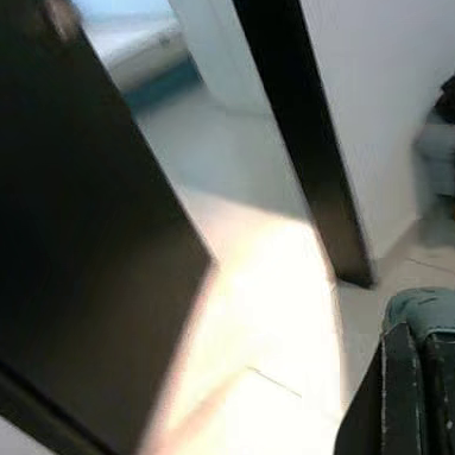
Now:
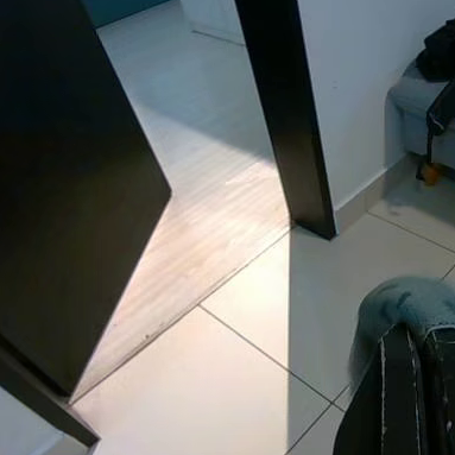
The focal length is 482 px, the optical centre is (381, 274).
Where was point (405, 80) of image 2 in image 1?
[428, 127]
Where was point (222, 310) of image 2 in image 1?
[274, 370]
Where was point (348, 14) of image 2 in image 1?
[367, 74]
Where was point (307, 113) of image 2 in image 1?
[337, 170]
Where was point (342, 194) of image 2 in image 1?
[379, 243]
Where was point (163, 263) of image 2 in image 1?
[212, 330]
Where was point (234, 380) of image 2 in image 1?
[292, 440]
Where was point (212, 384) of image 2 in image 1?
[270, 446]
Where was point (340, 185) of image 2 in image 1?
[375, 236]
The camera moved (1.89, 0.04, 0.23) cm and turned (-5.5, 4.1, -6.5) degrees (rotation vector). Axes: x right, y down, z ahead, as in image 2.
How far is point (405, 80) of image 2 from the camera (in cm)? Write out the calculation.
Same point in image 1: (428, 127)
Lens distortion: small
Without the rotation = (428, 127) rotated by (5.5, -4.1, 6.5) degrees = (414, 80)
Disparity in x = 414 - 405 = 9 px, too small to triangulate
Estimated depth ≈ 120.9 cm
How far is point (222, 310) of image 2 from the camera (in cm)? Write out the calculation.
Same point in image 1: (274, 370)
Lens distortion: small
Without the rotation = (274, 370) rotated by (5.5, -4.1, 6.5) degrees = (231, 309)
Disparity in x = 231 - 222 = 9 px, too small to triangulate
Estimated depth ≈ 114.5 cm
